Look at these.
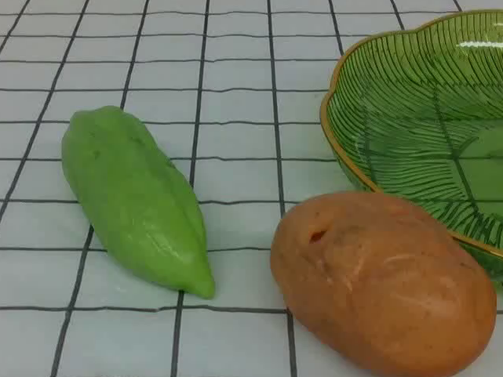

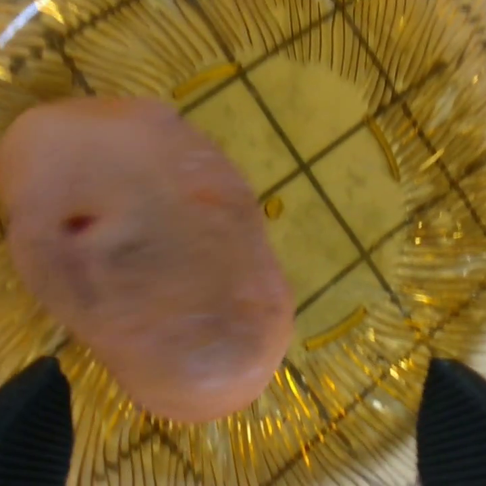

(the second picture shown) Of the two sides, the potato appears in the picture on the left.
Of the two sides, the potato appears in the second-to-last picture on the right.
